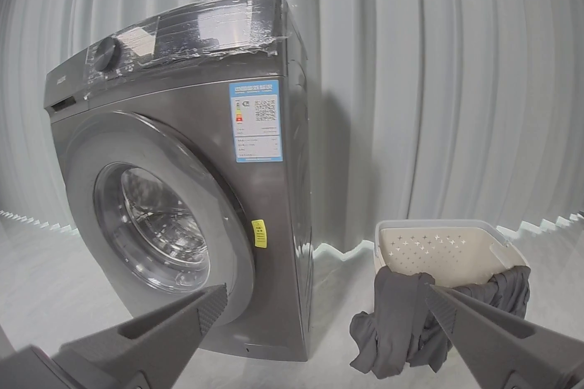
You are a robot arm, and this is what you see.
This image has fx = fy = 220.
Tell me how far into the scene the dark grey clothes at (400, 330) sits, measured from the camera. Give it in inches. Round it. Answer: 15 in.
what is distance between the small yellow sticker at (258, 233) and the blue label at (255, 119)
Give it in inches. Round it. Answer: 7 in.
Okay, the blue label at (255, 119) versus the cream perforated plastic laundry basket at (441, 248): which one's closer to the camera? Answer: The blue label.
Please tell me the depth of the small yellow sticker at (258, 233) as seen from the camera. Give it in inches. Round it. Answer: 13 in.
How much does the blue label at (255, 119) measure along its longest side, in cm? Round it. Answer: 11 cm.
